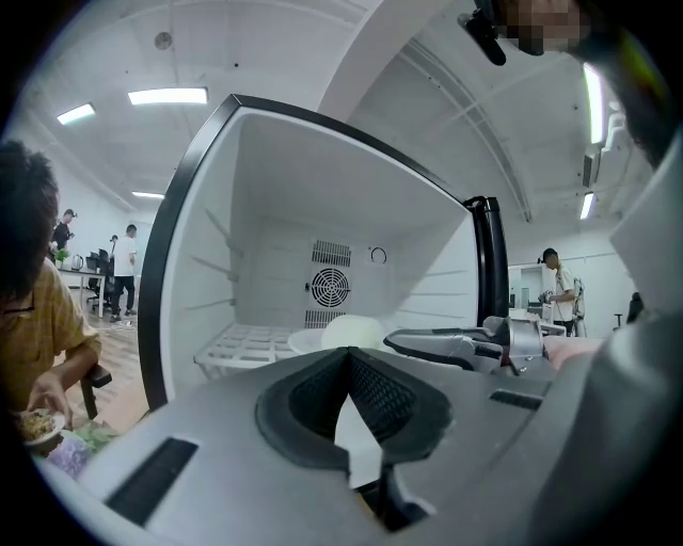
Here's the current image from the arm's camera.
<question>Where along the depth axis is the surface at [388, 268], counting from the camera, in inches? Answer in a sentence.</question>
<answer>The surface at [388, 268] sits 15.6 inches from the camera.</answer>
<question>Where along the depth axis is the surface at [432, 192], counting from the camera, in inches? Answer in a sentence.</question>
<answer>The surface at [432, 192] sits 7.9 inches from the camera.</answer>
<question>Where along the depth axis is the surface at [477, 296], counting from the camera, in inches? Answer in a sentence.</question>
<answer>The surface at [477, 296] sits 8.4 inches from the camera.</answer>
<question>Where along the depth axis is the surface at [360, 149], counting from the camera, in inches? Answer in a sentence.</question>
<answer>The surface at [360, 149] sits 5.9 inches from the camera.</answer>
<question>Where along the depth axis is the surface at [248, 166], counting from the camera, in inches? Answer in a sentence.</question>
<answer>The surface at [248, 166] sits 6.1 inches from the camera.</answer>
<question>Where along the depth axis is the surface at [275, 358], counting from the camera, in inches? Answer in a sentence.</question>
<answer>The surface at [275, 358] sits 5.5 inches from the camera.</answer>
